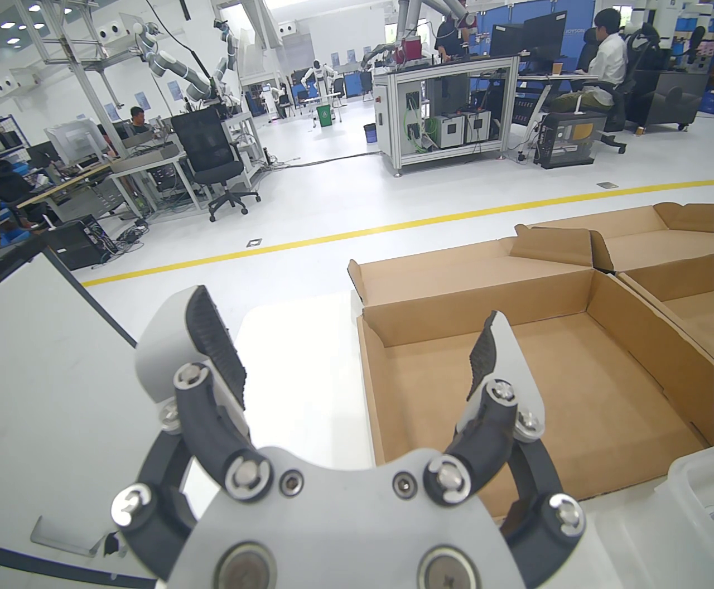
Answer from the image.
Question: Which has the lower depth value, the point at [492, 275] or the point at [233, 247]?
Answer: the point at [492, 275]

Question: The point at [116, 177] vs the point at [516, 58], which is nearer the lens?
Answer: the point at [516, 58]

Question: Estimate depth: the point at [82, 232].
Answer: about 8.1 feet

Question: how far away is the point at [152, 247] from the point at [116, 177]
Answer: about 4.0 feet

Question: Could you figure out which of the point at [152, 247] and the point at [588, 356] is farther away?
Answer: the point at [152, 247]

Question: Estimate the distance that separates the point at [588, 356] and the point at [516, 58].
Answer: about 10.4 feet

